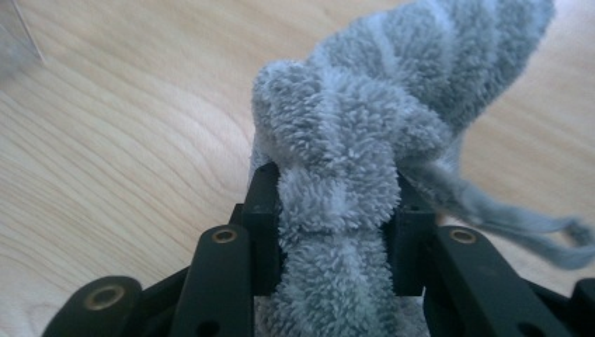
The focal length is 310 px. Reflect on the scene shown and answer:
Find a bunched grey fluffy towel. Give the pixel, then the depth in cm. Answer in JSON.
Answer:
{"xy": [365, 141], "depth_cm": 7.8}

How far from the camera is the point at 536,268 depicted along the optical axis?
0.134 metres

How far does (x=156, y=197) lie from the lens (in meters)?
0.159

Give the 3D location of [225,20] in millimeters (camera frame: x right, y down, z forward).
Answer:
(-48, -99, 203)

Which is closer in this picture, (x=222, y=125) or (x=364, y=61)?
(x=364, y=61)

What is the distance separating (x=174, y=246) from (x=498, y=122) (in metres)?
0.185

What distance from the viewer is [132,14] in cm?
20.8

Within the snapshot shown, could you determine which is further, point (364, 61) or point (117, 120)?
point (117, 120)

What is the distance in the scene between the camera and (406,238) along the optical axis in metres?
0.075

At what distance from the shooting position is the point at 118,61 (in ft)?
0.633

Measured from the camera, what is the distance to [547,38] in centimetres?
18.8

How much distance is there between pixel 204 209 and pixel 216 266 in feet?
0.325

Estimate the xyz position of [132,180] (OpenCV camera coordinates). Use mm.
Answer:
(-88, 7, 163)

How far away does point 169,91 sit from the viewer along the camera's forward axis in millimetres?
183

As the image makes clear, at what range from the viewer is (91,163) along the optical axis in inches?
6.58

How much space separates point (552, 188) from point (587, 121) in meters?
0.049

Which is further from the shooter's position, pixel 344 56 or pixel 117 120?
pixel 117 120

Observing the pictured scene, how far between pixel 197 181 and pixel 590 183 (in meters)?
0.202
